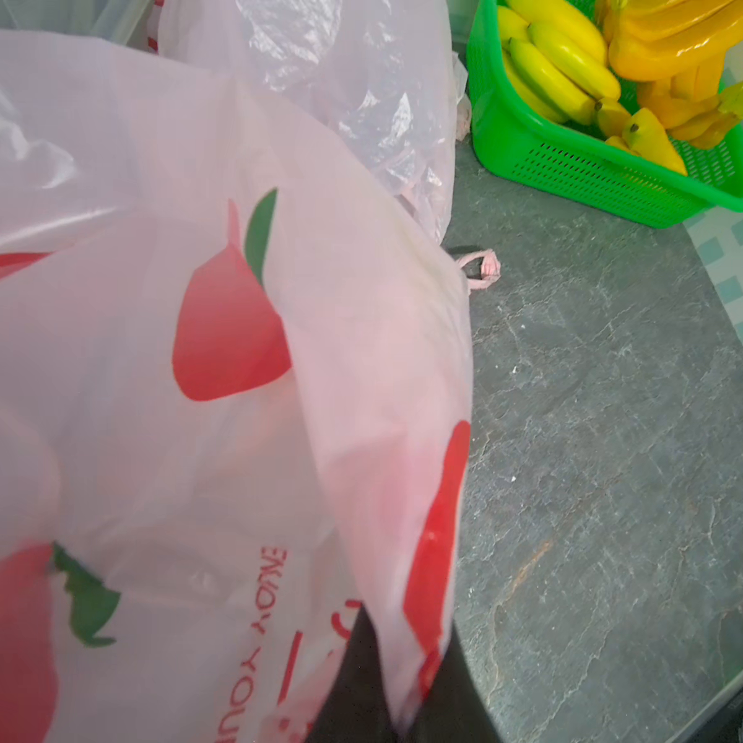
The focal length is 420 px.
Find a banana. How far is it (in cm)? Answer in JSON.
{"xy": [540, 73], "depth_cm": 45.6}
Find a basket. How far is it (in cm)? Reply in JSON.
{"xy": [528, 150], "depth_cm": 41.9}
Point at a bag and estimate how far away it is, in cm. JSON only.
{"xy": [359, 57], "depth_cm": 19.4}
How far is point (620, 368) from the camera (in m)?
0.45
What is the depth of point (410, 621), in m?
0.07
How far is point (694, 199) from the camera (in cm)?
48.4
